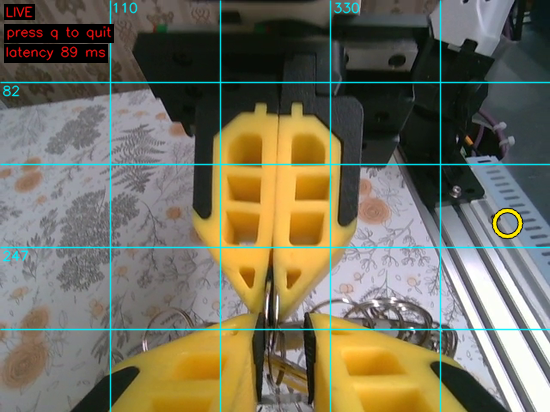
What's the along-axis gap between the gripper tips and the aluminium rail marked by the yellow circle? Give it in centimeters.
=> 25.8 cm.
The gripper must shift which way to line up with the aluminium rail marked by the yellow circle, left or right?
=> Right.
